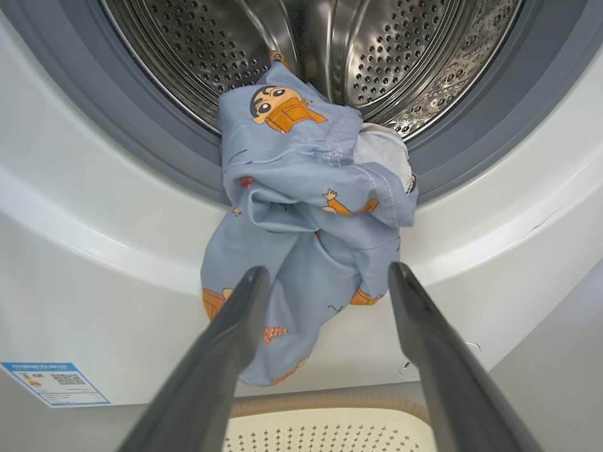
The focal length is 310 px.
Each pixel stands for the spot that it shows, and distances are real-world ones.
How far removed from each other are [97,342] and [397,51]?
553 mm

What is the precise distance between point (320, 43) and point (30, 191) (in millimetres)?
409

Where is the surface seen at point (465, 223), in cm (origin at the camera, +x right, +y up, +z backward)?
(14.1, 0.2, -24.8)

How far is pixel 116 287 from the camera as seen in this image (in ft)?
0.796

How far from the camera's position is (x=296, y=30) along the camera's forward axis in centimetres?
44.5

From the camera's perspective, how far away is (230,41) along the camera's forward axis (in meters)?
0.472

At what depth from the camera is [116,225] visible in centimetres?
22.6

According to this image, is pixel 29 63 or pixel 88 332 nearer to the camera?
pixel 29 63

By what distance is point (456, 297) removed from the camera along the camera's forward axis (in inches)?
11.24

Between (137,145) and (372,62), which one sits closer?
(137,145)

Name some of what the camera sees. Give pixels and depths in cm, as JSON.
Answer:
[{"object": "clothes", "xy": [306, 207], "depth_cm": 17.2}, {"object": "steel drum", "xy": [325, 37], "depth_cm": 44.7}]

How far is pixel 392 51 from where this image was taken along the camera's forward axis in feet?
1.564

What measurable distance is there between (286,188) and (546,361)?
0.575m

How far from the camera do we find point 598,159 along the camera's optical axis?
20.3cm

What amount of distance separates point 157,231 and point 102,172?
54 mm

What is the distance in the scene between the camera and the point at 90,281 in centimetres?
23.7

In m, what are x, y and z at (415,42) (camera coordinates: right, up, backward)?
(0.186, 0.303, -0.470)

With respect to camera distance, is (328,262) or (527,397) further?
(527,397)
